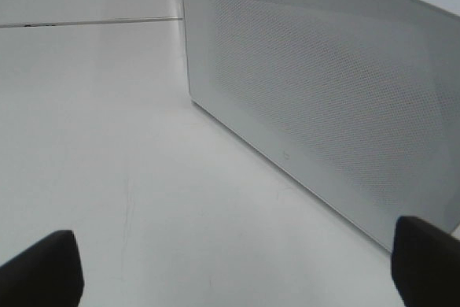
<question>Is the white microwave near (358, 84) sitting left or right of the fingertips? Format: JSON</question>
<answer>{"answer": "right"}</answer>
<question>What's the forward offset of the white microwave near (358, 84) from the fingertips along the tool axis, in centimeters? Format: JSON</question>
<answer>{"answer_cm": 21.5}</answer>
